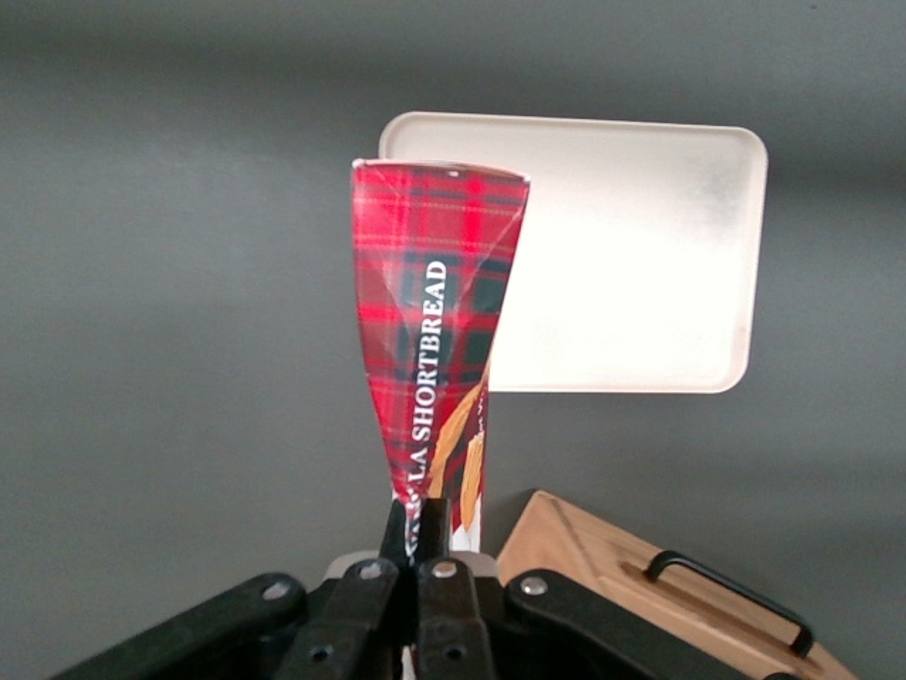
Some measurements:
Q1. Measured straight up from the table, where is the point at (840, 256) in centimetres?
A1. Its height is 0 centimeters.

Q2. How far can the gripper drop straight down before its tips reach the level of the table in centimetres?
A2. The drop is 39 centimeters.

